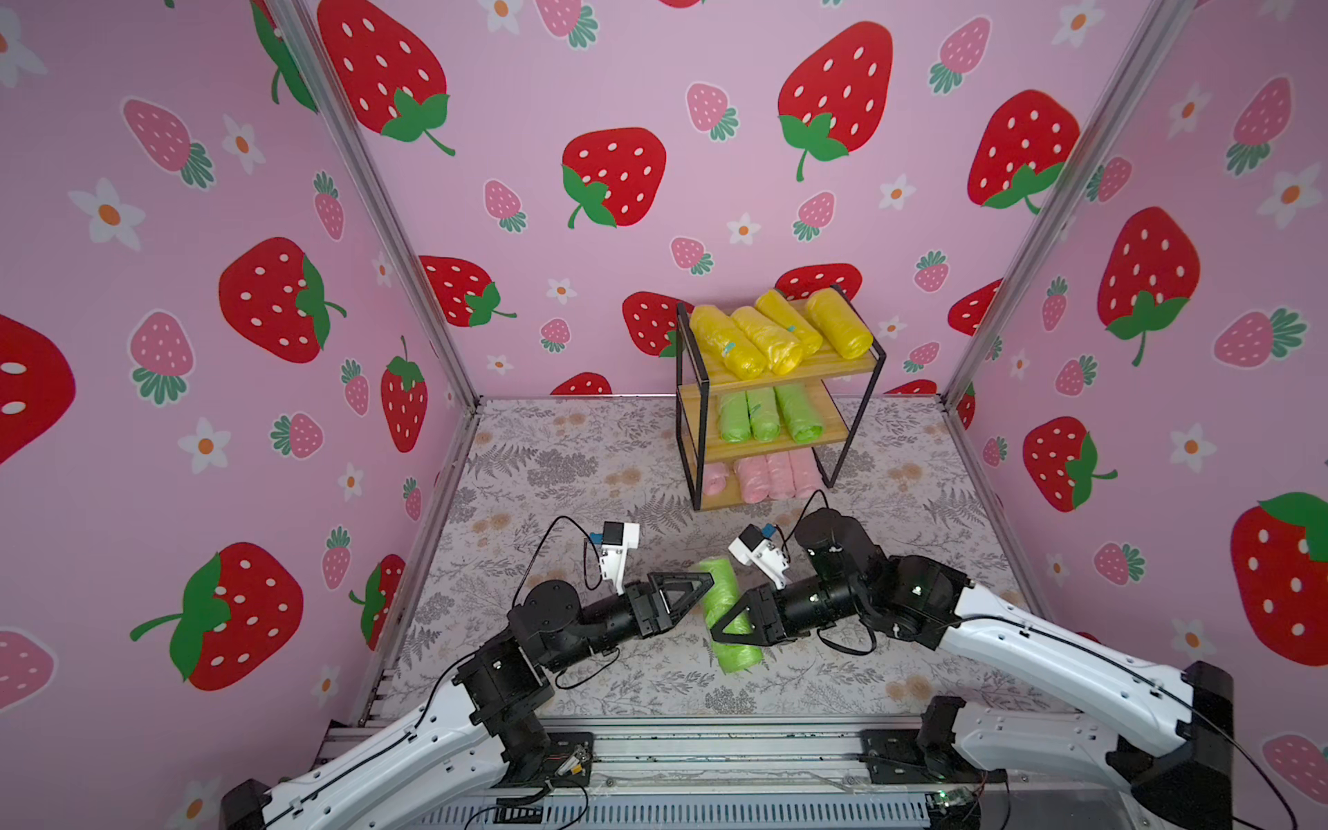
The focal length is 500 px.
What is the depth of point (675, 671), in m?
0.840
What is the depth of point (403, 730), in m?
0.491
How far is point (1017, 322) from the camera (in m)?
1.055
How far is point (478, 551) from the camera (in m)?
0.978
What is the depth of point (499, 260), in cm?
98.2
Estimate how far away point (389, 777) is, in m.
0.468
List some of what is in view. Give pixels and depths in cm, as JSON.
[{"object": "wooden shelf black metal frame", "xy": [772, 439], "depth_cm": 91.4}]
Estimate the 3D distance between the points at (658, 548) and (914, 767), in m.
0.531
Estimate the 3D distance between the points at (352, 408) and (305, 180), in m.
0.345
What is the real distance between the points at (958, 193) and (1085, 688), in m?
0.827
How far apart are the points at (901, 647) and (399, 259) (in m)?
1.143
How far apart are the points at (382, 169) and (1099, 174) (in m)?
1.197
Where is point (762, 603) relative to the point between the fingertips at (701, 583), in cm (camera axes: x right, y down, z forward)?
7.2, 1.1, -4.6
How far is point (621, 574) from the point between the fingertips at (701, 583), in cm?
10.6
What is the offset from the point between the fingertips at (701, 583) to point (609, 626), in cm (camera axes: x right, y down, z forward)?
-10.8, 3.2, -6.5
